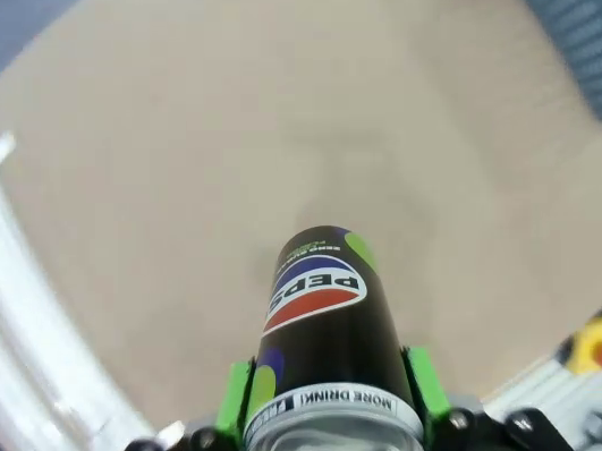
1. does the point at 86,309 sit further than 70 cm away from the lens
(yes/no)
no
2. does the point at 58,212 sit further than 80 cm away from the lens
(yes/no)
no
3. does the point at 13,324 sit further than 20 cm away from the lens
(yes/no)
yes
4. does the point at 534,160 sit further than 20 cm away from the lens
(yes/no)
yes
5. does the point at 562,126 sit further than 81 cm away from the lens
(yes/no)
no
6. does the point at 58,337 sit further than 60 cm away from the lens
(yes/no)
no
